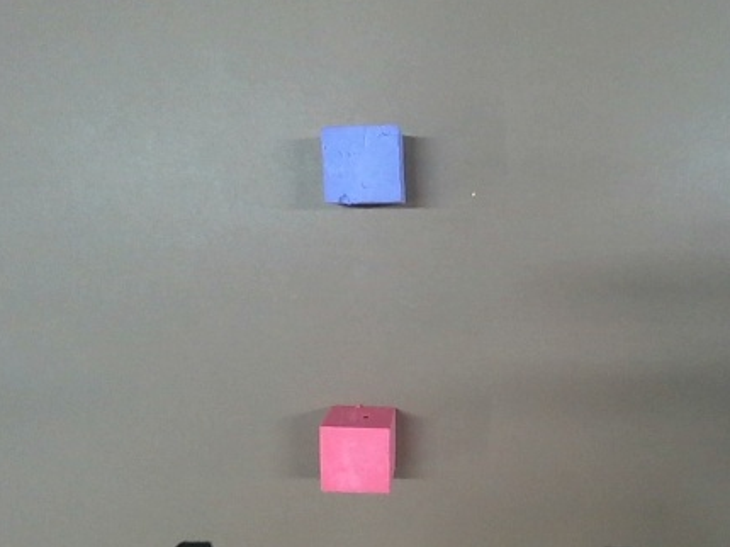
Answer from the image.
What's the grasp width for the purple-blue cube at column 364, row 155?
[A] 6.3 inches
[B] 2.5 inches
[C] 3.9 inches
B
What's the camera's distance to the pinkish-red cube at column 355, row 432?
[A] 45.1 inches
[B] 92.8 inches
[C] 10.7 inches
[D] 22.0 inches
D
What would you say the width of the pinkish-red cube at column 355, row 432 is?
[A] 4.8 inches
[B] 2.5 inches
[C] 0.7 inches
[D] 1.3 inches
B
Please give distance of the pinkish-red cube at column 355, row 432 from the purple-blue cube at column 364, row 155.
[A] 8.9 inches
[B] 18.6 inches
A
